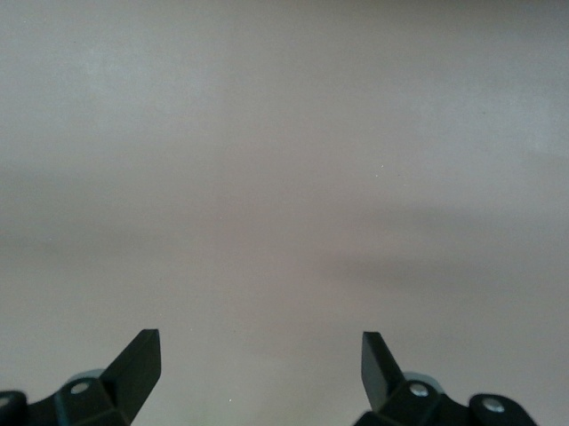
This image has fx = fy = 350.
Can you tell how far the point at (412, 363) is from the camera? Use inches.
22.8

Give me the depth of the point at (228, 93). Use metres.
0.495

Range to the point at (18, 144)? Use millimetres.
512

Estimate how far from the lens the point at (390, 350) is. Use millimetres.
575

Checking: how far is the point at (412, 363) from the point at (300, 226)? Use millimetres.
306

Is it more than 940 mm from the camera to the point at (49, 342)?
no

